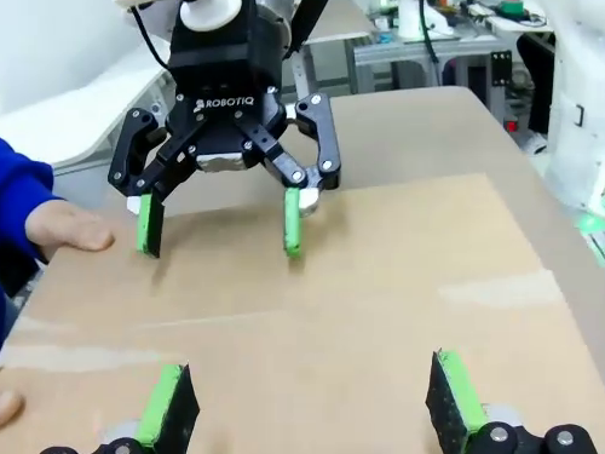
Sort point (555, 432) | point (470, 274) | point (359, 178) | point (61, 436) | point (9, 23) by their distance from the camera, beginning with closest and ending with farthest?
point (555, 432)
point (61, 436)
point (470, 274)
point (359, 178)
point (9, 23)

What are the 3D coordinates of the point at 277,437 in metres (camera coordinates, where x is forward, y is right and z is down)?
(0.176, -0.010, 0.092)

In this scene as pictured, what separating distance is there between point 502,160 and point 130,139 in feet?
1.445

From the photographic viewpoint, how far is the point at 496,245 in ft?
0.820

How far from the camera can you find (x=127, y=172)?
0.871 feet

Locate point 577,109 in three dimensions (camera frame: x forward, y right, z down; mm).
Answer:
(542, 405, -177)

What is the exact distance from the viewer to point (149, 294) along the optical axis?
0.261 metres

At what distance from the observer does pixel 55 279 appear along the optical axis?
28.8 cm

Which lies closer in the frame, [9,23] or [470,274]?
[470,274]

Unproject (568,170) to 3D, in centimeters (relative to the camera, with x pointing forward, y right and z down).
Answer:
(60.2, 41.9, -9.4)

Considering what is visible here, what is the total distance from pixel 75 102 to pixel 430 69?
47.28 inches

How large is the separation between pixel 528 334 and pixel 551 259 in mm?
208

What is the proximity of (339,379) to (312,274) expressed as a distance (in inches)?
2.93

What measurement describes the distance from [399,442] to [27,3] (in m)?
2.170

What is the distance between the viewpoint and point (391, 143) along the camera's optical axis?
0.579 metres

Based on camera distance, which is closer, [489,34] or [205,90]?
[205,90]

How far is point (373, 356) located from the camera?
0.205 m

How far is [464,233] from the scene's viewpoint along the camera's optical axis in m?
0.262

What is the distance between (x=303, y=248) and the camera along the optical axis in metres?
0.274

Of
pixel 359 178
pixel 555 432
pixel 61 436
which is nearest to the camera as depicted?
pixel 555 432

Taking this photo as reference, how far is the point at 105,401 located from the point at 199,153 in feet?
0.506

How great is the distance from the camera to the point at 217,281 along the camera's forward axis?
26.3cm

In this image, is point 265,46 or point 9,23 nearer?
point 265,46
